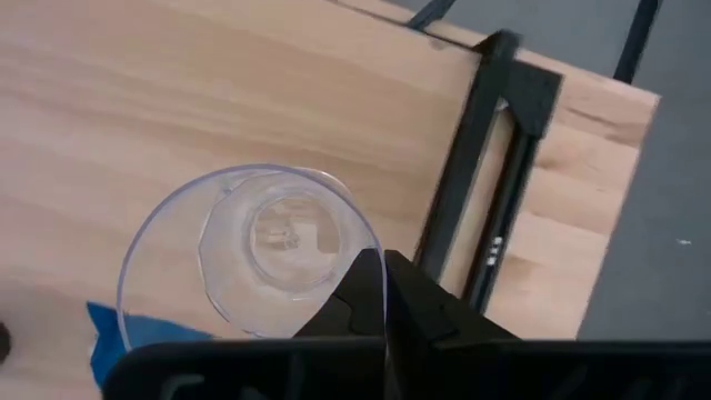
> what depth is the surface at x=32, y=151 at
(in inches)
About 7.5 inches.
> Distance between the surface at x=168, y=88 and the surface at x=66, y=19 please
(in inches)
Looks like 2.4 inches.
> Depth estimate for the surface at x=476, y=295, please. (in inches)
Around 13.8 inches.
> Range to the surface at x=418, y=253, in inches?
It's 7.8 inches away.
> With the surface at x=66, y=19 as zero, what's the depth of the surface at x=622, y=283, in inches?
43.2 inches more distance.
